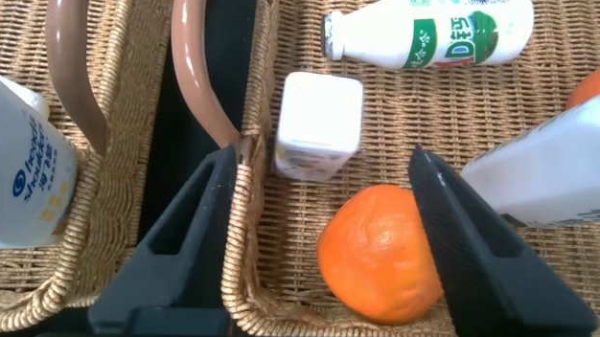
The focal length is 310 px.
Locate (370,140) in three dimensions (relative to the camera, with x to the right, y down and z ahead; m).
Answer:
(0.055, -0.022, 0.243)

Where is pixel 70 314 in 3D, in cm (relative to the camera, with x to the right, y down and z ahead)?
(-15.5, 9.9, 20.6)

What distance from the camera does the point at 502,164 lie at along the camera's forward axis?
0.603 feet

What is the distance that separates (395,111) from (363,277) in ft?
0.482

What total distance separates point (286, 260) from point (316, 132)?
0.327 ft

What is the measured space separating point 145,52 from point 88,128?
8.9 cm

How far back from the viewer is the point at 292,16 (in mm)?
269

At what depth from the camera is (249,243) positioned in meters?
0.168

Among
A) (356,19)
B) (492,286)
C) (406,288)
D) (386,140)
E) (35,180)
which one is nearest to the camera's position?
(492,286)

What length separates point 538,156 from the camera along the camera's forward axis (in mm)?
159

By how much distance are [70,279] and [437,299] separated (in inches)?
7.28

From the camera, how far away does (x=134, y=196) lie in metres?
0.216

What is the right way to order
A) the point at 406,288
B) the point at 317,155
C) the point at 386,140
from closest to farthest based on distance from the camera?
the point at 406,288 → the point at 317,155 → the point at 386,140

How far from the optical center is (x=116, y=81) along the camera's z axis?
18.3cm

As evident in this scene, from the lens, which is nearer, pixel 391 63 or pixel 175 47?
pixel 175 47

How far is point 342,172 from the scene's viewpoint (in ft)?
0.770

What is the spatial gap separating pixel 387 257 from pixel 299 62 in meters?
0.176

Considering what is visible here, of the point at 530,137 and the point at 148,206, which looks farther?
the point at 148,206

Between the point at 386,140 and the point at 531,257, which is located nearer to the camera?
the point at 531,257

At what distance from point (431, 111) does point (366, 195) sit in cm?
12.5

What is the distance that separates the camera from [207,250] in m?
0.086

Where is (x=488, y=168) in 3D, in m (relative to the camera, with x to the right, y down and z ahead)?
(0.120, 0.000, 0.198)

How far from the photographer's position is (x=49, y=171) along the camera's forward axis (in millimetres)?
135
